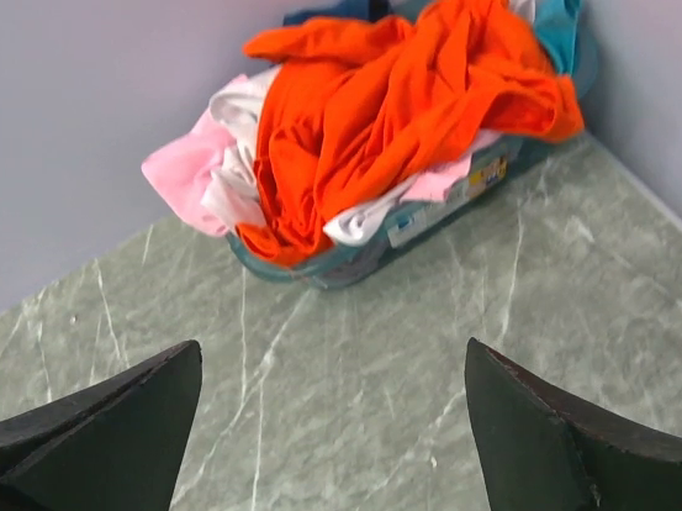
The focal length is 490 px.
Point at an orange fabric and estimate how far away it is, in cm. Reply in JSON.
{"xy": [380, 101], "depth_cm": 42.9}
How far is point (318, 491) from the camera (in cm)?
39.3
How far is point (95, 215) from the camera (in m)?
0.606
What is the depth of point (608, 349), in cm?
36.6
